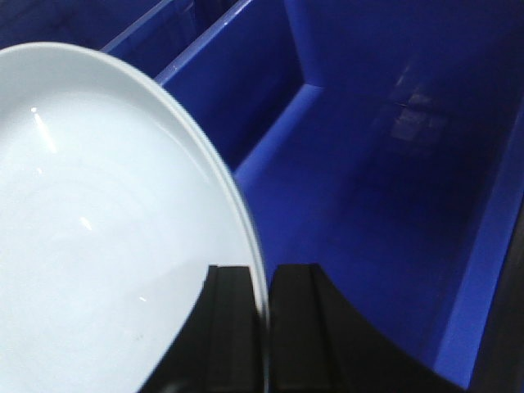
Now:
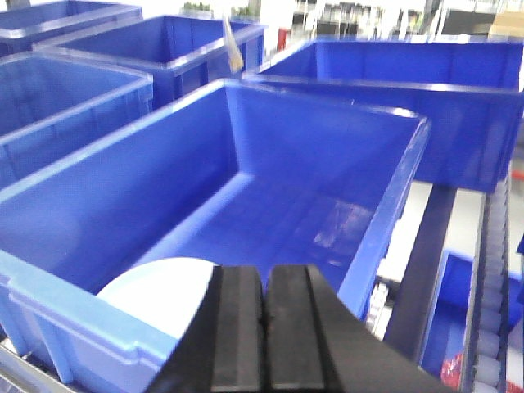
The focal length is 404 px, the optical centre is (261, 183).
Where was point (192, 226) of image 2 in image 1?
[258, 161]
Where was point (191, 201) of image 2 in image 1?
[253, 130]
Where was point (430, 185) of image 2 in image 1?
out of view
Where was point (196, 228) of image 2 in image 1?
[262, 163]
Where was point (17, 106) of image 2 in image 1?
[55, 31]
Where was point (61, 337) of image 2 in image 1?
hidden
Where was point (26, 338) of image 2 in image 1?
hidden
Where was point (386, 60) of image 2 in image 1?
out of view
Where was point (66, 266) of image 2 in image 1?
hidden
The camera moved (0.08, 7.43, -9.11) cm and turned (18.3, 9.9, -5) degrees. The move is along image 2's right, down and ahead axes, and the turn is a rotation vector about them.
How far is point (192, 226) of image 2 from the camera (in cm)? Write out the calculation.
Same point in image 1: (258, 161)
Lens distortion: small
With the camera's turn undone = (258, 161) rotated by (-18.3, -9.9, 5) degrees = (182, 290)
Parallax in y = 290 − 226 = 64 px
Pixels from centre = 290 − 183 = 107 px
Depth = (focal length × move down − pixels from centre × move ahead) ÷ parallax = (404 × 7.43 − 107 × (-9.11)) ÷ 64 = (3001.72 − (-974.77)) ÷ 64 = 3976.49 ÷ 64 = 62.1 cm
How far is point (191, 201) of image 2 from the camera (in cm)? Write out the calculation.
Same point in image 1: (253, 130)
Lens distortion: small
With the camera's turn undone = (253, 130) rotated by (-18.3, -9.9, 5) degrees = (180, 257)
Parallax in y = 257 − 201 = 56 px
Pixels from centre = 257 − 183 = 74 px
Depth = (focal length × move down − pixels from centre × move ahead) ÷ parallax = (404 × 7.43 − 74 × (-9.11)) ÷ 56 = (3001.72 − (-674.14)) ÷ 56 = 3675.86 ÷ 56 = 65.6 cm
